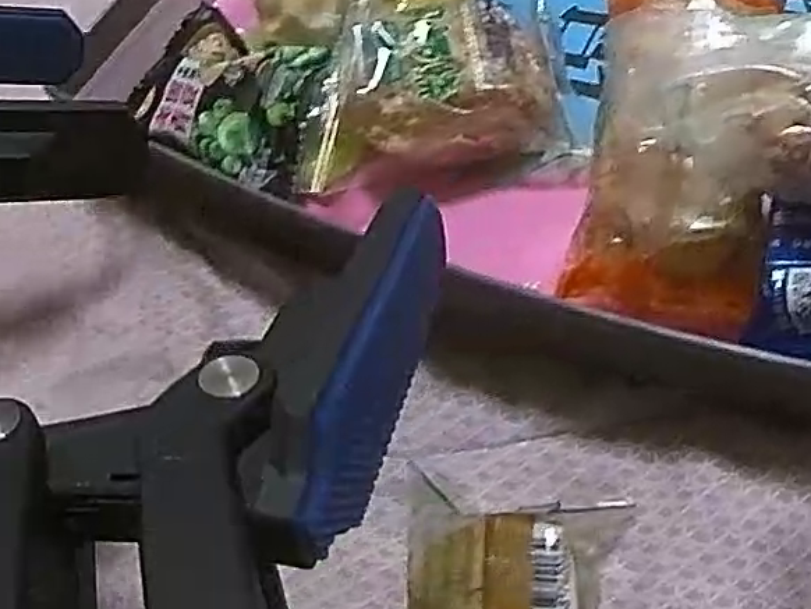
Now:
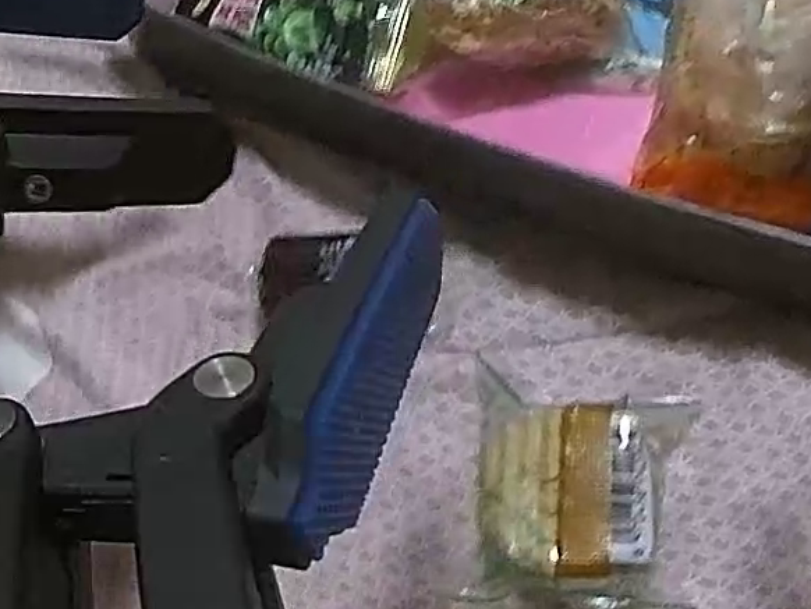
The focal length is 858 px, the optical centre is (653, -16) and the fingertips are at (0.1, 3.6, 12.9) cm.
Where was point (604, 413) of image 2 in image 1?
[527, 523]
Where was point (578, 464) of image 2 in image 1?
[501, 575]
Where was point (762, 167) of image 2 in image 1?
[690, 267]
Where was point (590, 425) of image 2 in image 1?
[514, 536]
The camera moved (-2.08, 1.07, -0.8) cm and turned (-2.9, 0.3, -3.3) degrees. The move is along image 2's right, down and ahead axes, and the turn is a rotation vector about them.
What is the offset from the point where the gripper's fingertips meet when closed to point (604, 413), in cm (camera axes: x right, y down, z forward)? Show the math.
Match in image 1: (527, 523)
Lens distortion: too large to triangulate
Depth by eye ≈ 15.1 cm
Right of the camera ≈ -1.0 cm
Down from the camera ≈ 8.3 cm
Offset = (right, down, depth) − fingertips = (-1.0, 8.3, 15.1) − (0.1, 3.6, 12.9) = (-1.1, 4.7, 2.2) cm
Between the fingers? no
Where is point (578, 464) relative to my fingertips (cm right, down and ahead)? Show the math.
Match in image 1: (501, 575)
Lens distortion: too large to triangulate
Depth by eye ≈ 14.3 cm
Right of the camera ≈ -1.4 cm
Down from the camera ≈ 9.0 cm
Offset = (right, down, depth) − fingertips = (-1.4, 9.0, 14.3) − (0.1, 3.6, 12.9) = (-1.5, 5.4, 1.4) cm
Between the fingers? no
